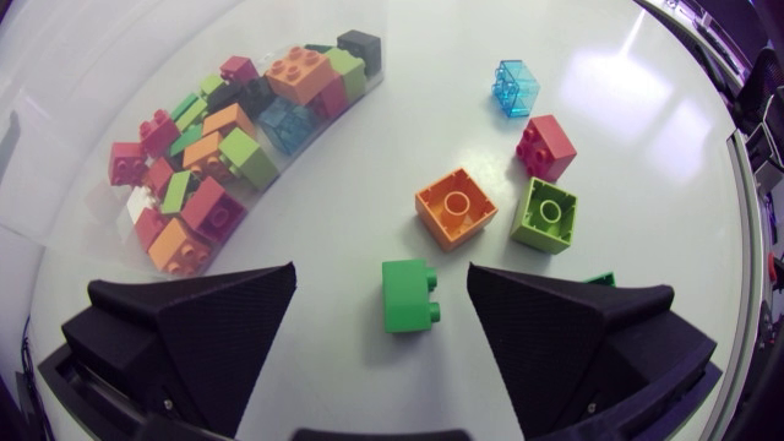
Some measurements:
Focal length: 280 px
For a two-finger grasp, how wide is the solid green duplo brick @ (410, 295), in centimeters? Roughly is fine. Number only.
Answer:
2
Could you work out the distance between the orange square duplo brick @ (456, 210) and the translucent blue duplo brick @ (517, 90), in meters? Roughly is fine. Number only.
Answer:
0.10
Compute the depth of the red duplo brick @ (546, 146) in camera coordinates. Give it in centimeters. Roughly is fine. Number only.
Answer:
14
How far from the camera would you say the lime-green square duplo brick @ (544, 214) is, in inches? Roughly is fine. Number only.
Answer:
6
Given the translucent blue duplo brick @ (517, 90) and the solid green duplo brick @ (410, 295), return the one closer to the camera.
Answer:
solid green duplo brick
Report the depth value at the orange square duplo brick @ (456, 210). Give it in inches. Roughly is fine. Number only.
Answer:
6
